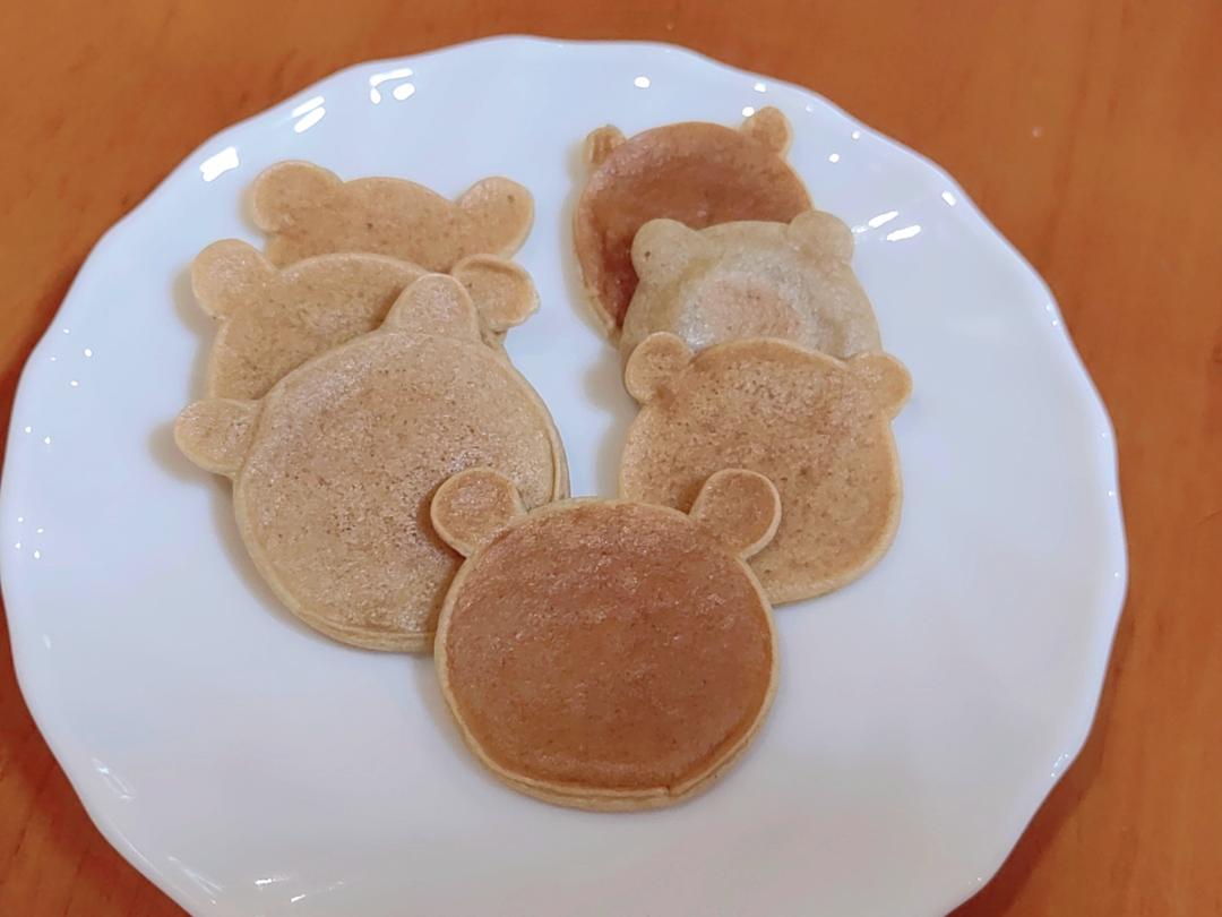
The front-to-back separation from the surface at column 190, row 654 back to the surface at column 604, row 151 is 5.2cm.
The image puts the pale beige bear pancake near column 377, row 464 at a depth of 32.6cm.
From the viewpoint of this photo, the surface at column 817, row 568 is 32.8cm away.
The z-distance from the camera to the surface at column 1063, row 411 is 35.0cm.
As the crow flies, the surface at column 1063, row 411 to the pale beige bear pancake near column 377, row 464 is 16.6cm.
